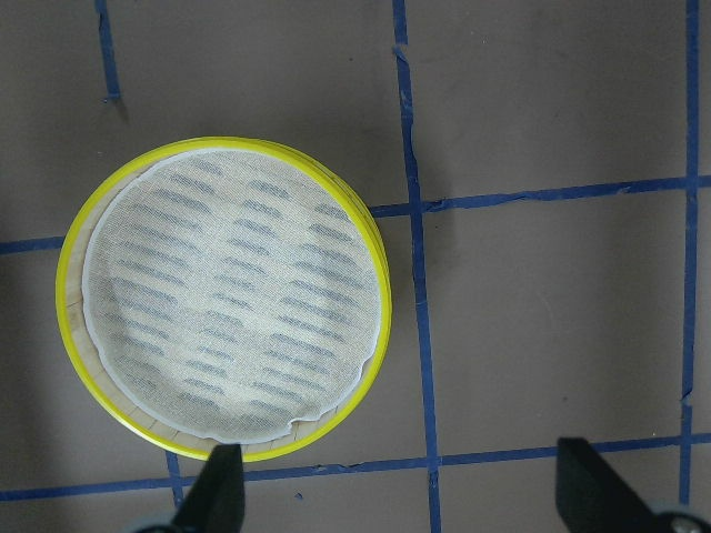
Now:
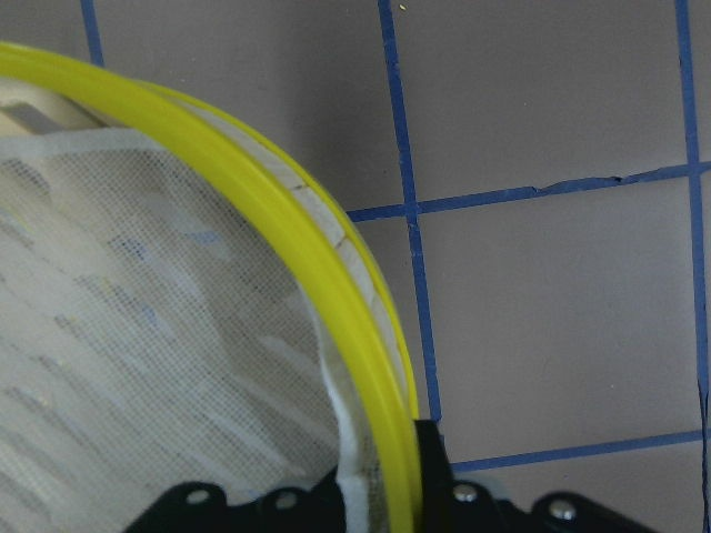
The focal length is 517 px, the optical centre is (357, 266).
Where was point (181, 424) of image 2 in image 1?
out of view
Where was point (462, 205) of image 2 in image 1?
out of view
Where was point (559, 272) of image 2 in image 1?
out of view
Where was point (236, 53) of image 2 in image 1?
[540, 18]
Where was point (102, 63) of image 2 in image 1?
[404, 20]
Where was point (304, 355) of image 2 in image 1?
out of view
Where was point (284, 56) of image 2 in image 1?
[588, 23]
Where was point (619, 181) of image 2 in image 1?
out of view
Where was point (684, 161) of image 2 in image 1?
out of view
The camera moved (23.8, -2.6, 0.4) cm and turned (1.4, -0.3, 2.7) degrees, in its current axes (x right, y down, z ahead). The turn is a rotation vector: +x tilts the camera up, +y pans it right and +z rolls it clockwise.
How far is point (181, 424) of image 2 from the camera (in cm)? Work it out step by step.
In image 1: out of view, so can't triangulate
Depth by eye ≈ 19.0 cm
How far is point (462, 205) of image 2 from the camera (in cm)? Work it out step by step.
In image 1: out of view, so can't triangulate
Depth by eye ≈ 43.2 cm
